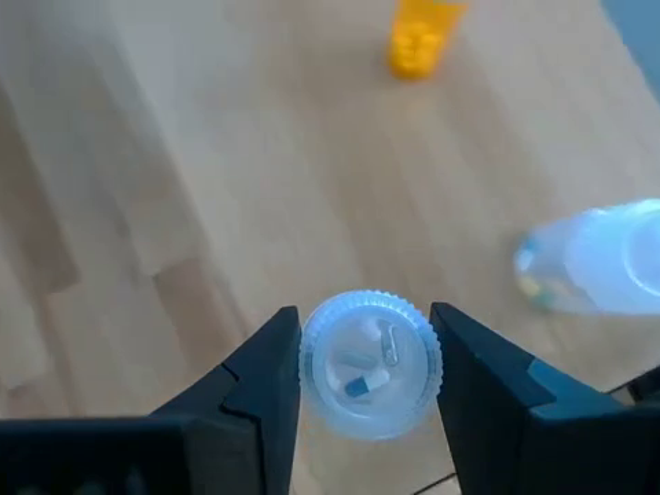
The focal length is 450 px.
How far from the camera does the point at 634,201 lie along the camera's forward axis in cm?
18.5

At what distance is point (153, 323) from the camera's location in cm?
31.8

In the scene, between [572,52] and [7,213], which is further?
[7,213]

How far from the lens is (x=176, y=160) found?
0.182m

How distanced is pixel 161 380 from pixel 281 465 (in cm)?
26.5

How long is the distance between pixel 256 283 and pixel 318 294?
25 mm

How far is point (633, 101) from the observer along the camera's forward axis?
0.621 feet

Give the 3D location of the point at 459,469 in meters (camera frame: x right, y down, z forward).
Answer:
(0.024, 0.041, 0.082)

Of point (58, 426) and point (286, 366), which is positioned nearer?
point (58, 426)

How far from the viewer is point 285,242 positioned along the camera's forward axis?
17.9 cm

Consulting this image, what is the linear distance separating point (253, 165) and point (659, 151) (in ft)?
0.557

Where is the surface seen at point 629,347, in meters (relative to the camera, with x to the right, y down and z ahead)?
(0.119, 0.040, 0.177)

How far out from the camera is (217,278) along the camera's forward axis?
32.4 centimetres

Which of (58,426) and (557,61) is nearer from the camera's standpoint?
(58,426)

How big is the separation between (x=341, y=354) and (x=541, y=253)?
0.098 m

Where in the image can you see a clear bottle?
(369, 363)

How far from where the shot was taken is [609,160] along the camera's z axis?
187mm

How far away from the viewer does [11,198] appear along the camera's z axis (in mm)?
325
